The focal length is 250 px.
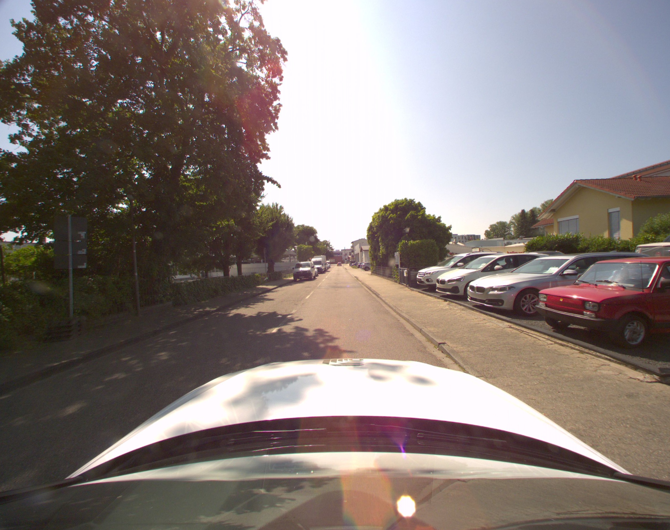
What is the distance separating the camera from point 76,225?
6.44 meters

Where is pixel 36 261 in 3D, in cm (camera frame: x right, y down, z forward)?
(-1223, -8, 1009)

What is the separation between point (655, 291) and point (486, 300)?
2967 mm

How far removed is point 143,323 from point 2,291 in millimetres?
2922

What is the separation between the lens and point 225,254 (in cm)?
1666

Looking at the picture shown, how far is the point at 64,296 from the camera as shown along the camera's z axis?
20.4 ft

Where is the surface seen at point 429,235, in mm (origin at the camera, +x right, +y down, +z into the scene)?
(6495, -2043, 18209)

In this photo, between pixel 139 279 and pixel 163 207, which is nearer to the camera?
pixel 163 207

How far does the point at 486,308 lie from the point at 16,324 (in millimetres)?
11356

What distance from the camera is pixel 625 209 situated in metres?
16.9

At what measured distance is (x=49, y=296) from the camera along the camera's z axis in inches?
239

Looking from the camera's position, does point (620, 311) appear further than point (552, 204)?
No

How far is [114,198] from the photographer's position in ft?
24.9

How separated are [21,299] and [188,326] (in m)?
3.29

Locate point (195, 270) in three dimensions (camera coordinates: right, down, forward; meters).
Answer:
(-10.37, 0.52, 17.96)

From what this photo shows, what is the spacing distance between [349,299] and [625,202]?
2041 cm

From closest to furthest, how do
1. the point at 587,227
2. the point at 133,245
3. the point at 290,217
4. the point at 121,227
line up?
1. the point at 121,227
2. the point at 133,245
3. the point at 587,227
4. the point at 290,217

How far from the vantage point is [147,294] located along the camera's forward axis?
9.98 meters

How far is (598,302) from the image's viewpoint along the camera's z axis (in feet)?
12.5

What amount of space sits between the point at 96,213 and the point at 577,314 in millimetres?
12469

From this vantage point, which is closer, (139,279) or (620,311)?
(620,311)

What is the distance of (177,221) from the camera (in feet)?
27.6

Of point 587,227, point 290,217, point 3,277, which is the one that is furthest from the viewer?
point 290,217
